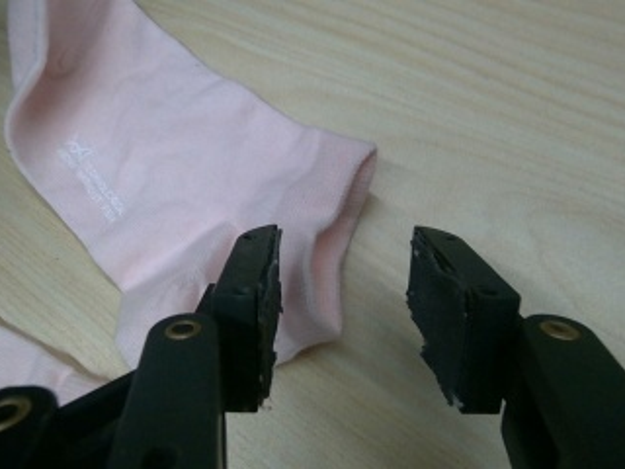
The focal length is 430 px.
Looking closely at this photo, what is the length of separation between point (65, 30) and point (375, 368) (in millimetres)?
175

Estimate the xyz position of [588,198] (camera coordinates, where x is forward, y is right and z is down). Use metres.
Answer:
(0.130, 0.084, -0.011)

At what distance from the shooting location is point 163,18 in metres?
0.181

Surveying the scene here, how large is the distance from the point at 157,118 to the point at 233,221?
5.9cm

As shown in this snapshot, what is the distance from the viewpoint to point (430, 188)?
13.8 cm

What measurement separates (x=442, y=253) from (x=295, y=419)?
0.067 m

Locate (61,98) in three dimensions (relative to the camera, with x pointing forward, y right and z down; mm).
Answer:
(167, -101, -54)

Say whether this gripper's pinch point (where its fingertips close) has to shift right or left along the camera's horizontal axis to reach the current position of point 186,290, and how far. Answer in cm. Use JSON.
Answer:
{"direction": "left", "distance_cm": 4.2}

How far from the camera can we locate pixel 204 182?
0.139 m

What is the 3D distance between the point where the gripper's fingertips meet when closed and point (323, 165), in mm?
35

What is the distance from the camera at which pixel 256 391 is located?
0.074m

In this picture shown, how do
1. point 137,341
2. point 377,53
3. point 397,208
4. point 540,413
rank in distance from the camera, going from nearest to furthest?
point 540,413
point 137,341
point 397,208
point 377,53

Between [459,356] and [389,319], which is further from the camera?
[389,319]

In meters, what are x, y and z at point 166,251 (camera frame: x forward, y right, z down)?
(0.130, -0.045, 0.005)

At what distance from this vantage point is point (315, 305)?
11.0cm

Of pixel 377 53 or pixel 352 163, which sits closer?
pixel 352 163

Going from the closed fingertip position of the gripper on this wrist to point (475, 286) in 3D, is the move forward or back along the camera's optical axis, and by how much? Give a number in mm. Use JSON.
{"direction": "back", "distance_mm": 40}

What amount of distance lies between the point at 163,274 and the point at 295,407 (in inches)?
2.15

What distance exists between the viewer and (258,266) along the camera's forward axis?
8.0cm

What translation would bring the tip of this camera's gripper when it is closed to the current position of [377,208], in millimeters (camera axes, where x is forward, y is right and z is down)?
(25, 14, -17)

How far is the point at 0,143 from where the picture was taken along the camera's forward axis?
0.169 m

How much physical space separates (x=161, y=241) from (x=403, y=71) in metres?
0.104

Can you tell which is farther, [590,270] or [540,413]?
[590,270]

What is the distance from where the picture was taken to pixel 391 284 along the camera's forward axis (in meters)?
0.129

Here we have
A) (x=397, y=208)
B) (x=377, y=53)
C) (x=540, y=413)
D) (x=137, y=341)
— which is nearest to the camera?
(x=540, y=413)

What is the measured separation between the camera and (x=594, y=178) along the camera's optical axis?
13.2 centimetres
